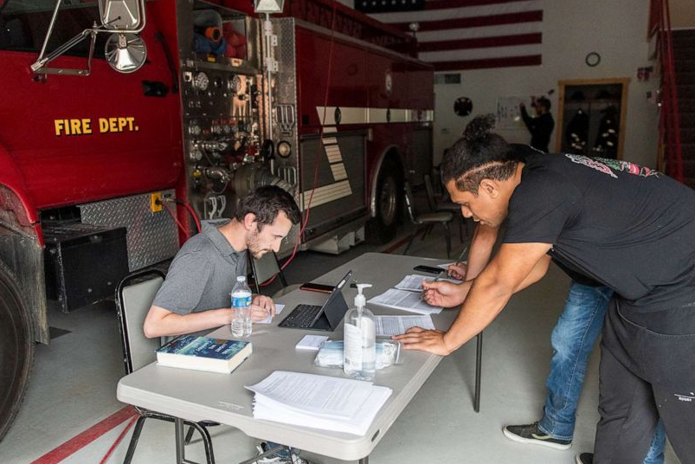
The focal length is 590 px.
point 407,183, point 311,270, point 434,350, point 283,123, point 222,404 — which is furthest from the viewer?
point 407,183

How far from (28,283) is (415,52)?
6.45 m

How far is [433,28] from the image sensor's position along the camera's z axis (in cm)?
1082

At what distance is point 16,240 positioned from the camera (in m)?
2.50

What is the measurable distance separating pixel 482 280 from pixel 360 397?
1.83ft

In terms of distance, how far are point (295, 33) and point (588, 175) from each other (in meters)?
3.00

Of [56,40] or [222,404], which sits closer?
[222,404]

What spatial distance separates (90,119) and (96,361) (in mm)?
1409

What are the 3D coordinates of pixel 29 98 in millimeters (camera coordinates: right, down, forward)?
(-1340, -564, 2489)

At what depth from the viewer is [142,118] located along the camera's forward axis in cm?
305

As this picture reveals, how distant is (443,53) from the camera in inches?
431

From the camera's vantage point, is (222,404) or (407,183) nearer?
(222,404)

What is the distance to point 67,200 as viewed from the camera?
8.96 feet

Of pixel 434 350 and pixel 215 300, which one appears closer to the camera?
pixel 434 350

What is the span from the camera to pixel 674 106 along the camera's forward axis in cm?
549

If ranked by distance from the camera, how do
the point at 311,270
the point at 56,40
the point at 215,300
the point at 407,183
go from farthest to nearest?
1. the point at 407,183
2. the point at 311,270
3. the point at 56,40
4. the point at 215,300

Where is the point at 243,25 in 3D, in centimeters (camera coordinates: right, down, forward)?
(-70, -140, 398)

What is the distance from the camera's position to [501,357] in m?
3.44

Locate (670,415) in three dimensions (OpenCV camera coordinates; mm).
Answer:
(945, 536, 1699)

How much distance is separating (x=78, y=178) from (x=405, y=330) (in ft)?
5.70

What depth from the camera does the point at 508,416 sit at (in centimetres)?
273

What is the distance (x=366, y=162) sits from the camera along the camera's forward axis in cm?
570

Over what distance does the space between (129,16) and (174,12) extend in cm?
114
